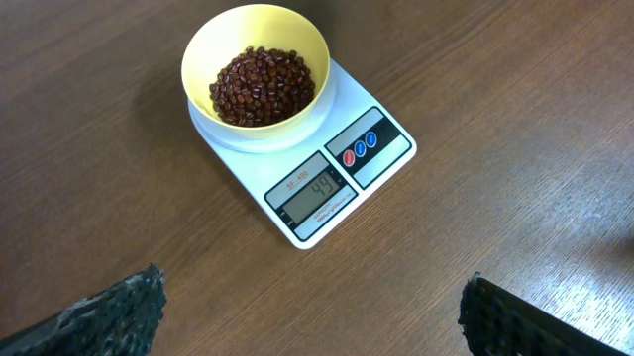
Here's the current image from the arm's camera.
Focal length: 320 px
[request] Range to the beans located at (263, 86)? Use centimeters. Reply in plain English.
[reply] It's 28.9 cm away.
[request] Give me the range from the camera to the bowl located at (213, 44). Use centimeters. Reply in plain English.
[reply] The camera is 28.4 cm from the bowl located at (213, 44).
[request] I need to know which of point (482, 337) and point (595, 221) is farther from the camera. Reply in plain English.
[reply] Point (595, 221).
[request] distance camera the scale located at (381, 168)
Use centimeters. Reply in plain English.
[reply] I'd estimate 30.3 cm.
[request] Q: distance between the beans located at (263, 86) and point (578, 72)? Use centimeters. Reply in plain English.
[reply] About 35.0 cm, straight-line.
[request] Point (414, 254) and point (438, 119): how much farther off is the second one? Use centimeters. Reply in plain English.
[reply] It's 4.5 cm deeper.
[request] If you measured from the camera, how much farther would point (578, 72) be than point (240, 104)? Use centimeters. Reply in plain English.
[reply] The gap is 7.1 cm.
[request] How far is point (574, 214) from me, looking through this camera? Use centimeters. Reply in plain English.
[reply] Point (574, 214) sits about 30.6 cm away.
